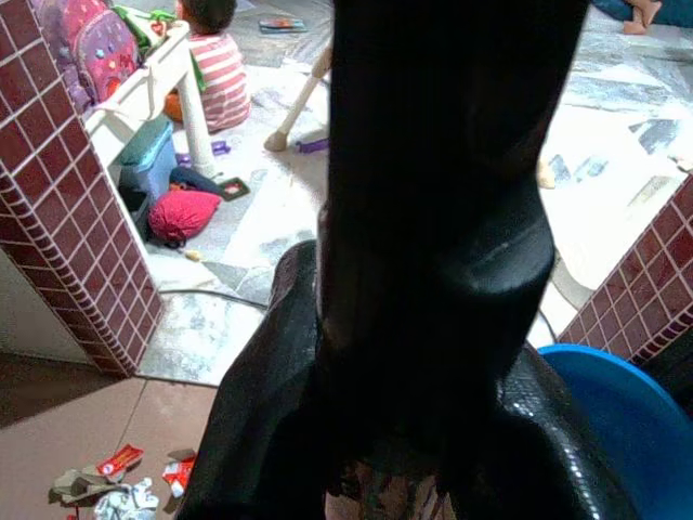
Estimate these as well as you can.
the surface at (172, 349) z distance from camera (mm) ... 840
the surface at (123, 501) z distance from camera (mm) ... 649
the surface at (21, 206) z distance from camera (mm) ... 514
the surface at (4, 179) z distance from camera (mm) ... 488
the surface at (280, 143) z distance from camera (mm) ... 1249
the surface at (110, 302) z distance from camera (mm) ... 711
